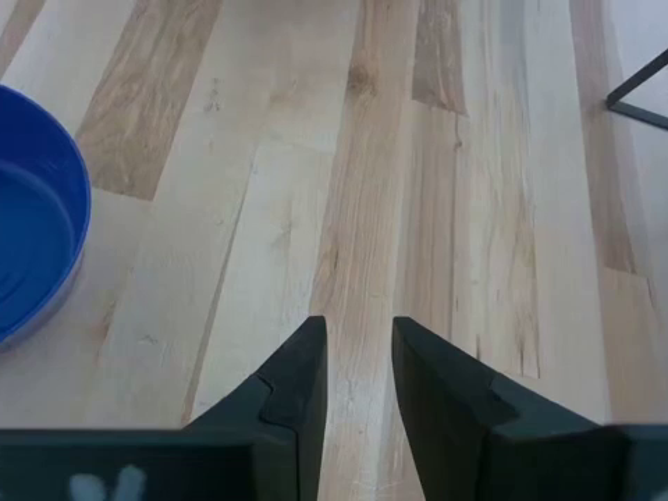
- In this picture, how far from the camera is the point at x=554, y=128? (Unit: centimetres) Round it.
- 32 cm
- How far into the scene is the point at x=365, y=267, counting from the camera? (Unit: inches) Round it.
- 9 in
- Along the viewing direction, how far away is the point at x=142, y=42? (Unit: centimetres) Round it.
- 25 cm
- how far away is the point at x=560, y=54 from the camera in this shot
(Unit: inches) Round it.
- 14 in
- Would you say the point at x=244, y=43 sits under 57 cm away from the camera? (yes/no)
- Yes
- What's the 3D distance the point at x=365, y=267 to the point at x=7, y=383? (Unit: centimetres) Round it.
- 17 cm
